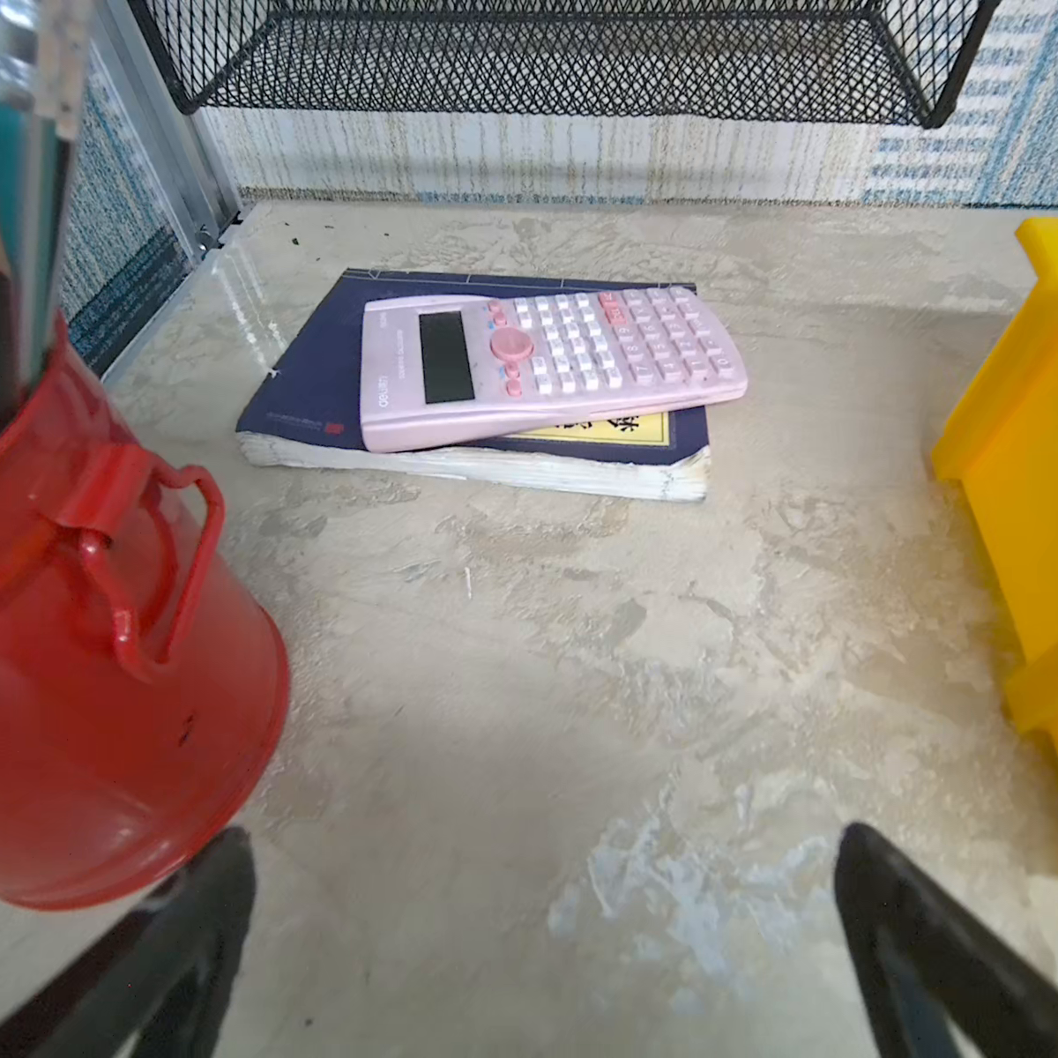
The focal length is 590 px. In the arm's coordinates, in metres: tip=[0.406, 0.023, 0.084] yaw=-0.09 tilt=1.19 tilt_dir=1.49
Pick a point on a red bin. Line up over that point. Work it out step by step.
Red bin: at (8, 703)
Going straight down, the gripper lands at: (545, 928)
Offset right in the image: about -0.089 m
Offset up in the image: about 0.020 m
Image right, in the arm's axes = (cos(yaw), sin(yaw)) = (cos(-0.09), sin(-0.09)) = (0.996, -0.090)
Image up, in the arm's axes = (-sin(yaw), cos(yaw)) = (0.090, 0.996)
Move = offset right * image right + offset up * image up = -0.089 * (0.996, -0.090) + 0.020 * (0.090, 0.996) = (-0.087, 0.028) m
Target = tip + move = (0.406, 0.023) + (-0.087, 0.028) = (0.319, 0.051) m
Length of the move = sqrt((-0.087)^2 + 0.028^2) = 0.091 m
Already lined up (within 0.02 m)? 0.091 >= 0.02, so no
